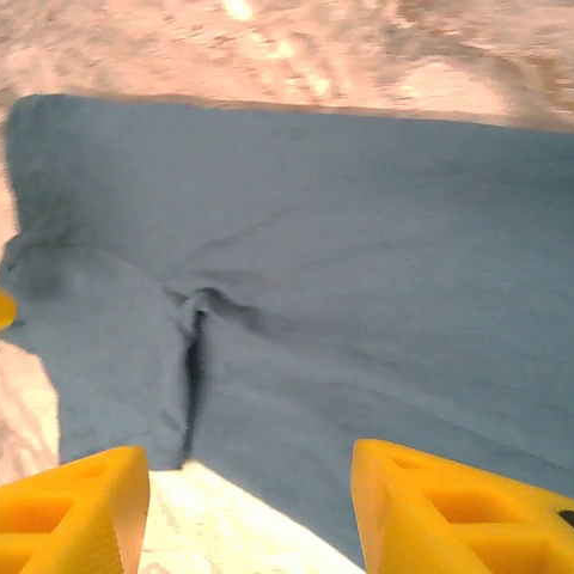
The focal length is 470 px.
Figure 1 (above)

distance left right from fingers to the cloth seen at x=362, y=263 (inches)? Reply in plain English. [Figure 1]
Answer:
2.3 inches right.
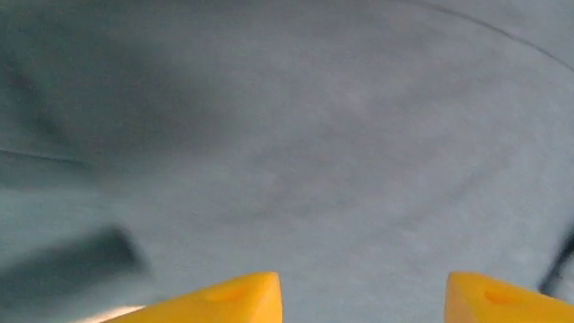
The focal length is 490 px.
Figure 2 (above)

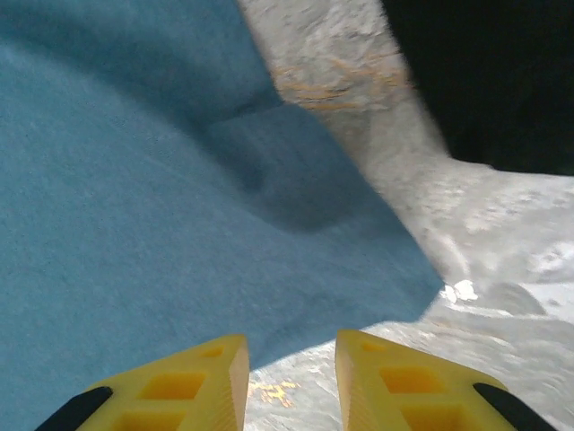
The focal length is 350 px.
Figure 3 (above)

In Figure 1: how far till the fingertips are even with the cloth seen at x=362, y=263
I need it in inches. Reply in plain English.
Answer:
Estimated 5.8 inches.
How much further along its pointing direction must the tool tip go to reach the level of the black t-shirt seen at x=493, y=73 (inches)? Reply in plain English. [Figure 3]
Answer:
Approximately 2.4 inches.
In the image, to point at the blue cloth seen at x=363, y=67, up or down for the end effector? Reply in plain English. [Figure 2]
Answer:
Direction: up.
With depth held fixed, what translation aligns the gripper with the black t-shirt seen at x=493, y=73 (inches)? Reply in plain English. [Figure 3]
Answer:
2.8 inches right and 2.6 inches up to line up with the black t-shirt seen at x=493, y=73.
